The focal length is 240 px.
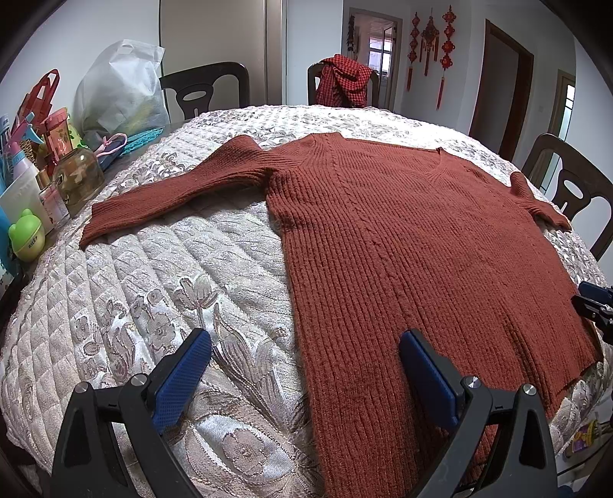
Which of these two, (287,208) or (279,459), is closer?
(279,459)

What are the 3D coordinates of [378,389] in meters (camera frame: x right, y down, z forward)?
(0.034, 0.056, 0.090)

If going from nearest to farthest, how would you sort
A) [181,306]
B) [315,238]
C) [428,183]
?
1. [181,306]
2. [315,238]
3. [428,183]

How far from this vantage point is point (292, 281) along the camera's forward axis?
0.134 m

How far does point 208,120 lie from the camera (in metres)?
0.473

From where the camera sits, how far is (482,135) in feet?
6.497

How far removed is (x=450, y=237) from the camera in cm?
16.4

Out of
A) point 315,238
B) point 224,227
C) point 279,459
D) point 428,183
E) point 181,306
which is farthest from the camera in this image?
point 428,183

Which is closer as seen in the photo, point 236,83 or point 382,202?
point 382,202

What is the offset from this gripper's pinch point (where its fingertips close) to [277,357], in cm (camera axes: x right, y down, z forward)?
(-1.2, 1.1, -2.2)

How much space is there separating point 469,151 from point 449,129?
239 millimetres

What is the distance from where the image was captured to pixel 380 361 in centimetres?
9.9

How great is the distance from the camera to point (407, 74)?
2297mm

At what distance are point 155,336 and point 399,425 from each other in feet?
0.435

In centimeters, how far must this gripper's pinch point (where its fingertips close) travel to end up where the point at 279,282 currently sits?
2.9

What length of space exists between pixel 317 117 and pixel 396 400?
0.533 metres

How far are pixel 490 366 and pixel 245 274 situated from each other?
0.160m

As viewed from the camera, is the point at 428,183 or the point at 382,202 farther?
the point at 428,183

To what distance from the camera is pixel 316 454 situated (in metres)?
0.077

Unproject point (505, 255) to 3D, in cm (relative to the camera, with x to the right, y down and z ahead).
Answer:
(18.1, -0.7, 15.3)

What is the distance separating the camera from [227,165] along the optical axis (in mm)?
215

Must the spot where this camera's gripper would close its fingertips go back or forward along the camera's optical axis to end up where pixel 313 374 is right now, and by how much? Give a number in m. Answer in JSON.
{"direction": "back", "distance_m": 0.035}

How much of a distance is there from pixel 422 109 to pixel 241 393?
3.361 metres

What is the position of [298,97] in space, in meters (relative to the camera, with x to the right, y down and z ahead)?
(-0.031, -1.301, 1.515)

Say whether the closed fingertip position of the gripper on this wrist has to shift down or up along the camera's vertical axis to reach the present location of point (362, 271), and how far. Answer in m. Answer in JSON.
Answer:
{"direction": "up", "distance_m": 0.030}

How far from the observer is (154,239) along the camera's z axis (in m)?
0.167

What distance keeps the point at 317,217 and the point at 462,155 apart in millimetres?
423
